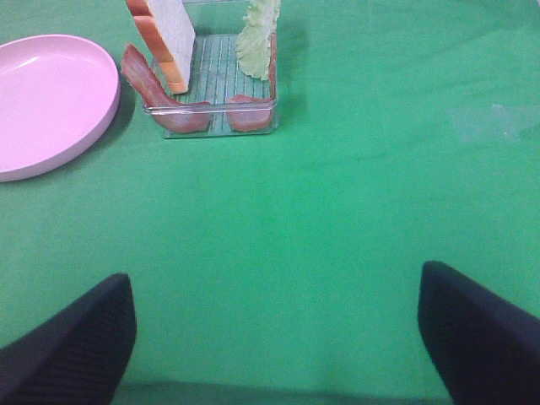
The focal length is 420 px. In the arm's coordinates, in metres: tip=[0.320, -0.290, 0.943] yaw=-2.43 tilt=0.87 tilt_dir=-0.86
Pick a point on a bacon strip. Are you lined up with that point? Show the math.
Bacon strip: at (139, 75)
Going straight down, the gripper lands at: (264, 374)
Offset right in the image ≈ -0.116 m
Offset up in the image ≈ 0.253 m
Image right, in the arm's axes = (cos(yaw), sin(yaw)) = (cos(-2.43), sin(-2.43)) = (-0.757, -0.653)
Image up, in the arm's axes = (-sin(yaw), cos(yaw)) = (0.653, -0.757)
Move = offset right × image right + offset up × image up = -0.116 × (-0.757, -0.653) + 0.253 × (0.653, -0.757) = (0.253, -0.116) m
Goal = tip + move = (0.320, -0.290) + (0.253, -0.116) = (0.573, -0.406) m
Distance to move = √(0.253² + (-0.116)²) = 0.278 m
Lined up (within 0.02 m)? 0.278 ≥ 0.02, so no
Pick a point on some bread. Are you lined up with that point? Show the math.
Bread: at (164, 24)
Going straight down, the gripper lands at: (264, 374)
Offset right in the image ≈ -0.098 m
Offset up in the image ≈ 0.313 m
Image right, in the arm's axes = (cos(yaw), sin(yaw)) = (cos(-2.43), sin(-2.43)) = (-0.757, -0.653)
Image up, in the arm's axes = (-sin(yaw), cos(yaw)) = (0.653, -0.757)
Move = offset right × image right + offset up × image up = -0.098 × (-0.757, -0.653) + 0.313 × (0.653, -0.757) = (0.279, -0.173) m
Goal = tip + move = (0.320, -0.290) + (0.279, -0.173) = (0.599, -0.463) m
Distance to move = √(0.279² + (-0.173)²) = 0.328 m
Lined up (within 0.02 m)? 0.328 ≥ 0.02, so no
